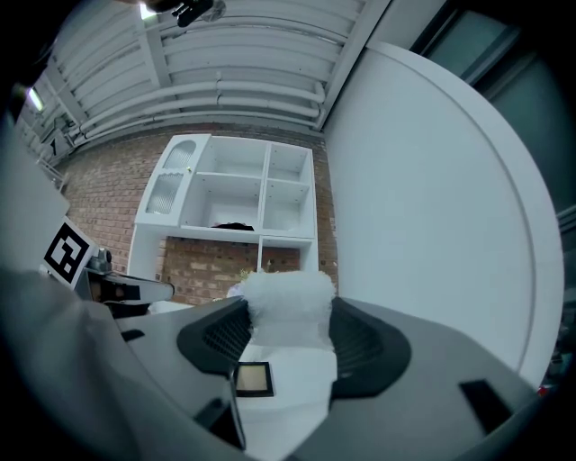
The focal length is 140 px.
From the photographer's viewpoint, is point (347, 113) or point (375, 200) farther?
point (347, 113)

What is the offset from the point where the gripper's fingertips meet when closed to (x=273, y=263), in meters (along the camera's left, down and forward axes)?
(0.109, 0.165, 0.787)

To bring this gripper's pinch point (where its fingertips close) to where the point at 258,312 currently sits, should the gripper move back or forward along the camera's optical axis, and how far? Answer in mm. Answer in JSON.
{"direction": "back", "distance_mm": 23}

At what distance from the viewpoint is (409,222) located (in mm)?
466

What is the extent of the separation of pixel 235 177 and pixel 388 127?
2.978 ft

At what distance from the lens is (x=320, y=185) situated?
1.184 metres

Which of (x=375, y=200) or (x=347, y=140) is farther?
(x=347, y=140)

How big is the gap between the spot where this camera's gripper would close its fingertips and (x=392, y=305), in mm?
668

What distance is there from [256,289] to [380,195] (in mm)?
781

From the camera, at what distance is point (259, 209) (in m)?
0.685

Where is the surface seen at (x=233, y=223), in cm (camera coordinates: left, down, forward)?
(27.8, -3.5, 63.3)

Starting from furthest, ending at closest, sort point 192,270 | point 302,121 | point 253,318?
1. point 302,121
2. point 192,270
3. point 253,318

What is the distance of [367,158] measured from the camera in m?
0.731

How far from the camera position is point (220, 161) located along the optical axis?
92.4 cm

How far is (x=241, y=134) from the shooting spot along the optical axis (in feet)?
3.826

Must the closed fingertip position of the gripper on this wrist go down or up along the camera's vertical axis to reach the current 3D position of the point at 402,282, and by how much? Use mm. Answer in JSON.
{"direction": "down", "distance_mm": 167}

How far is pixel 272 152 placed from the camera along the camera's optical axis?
34.69 inches

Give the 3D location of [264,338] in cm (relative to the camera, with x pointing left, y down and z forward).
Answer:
(1.9, 7.6, 8.1)

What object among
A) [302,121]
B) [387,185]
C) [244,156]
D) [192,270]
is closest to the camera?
[387,185]

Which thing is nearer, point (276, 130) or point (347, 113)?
point (347, 113)

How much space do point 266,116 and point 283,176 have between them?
2.493ft

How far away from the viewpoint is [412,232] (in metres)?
0.451

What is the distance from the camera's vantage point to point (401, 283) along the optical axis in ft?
1.534

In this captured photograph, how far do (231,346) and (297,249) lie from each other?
0.893 meters

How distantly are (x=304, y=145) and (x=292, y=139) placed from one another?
153mm

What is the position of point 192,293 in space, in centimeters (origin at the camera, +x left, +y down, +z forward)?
(64.3, 40.8, 73.1)

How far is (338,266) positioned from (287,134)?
1.413 meters
